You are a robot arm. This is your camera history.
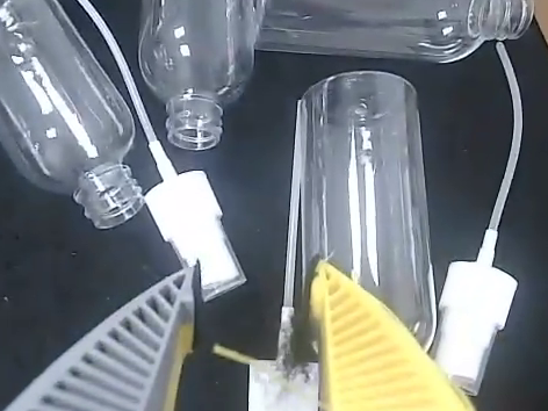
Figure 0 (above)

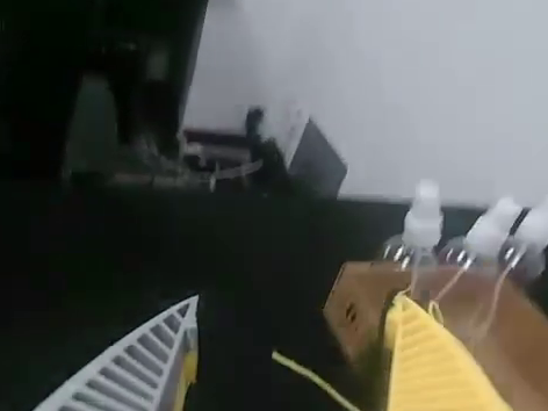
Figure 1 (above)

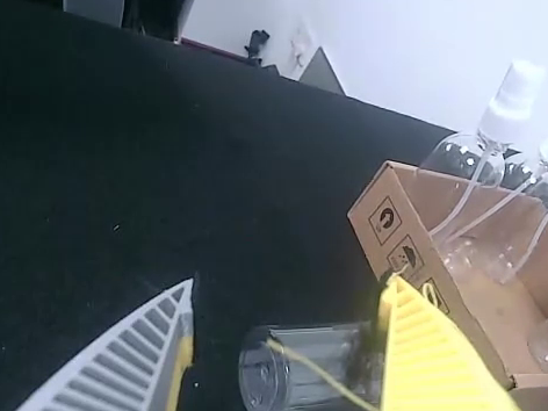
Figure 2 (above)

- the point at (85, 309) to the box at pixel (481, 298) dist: 10.7 inches
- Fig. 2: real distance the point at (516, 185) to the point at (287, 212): 6.2 inches
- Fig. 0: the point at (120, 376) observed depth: 3.7 inches
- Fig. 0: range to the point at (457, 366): 7.1 inches
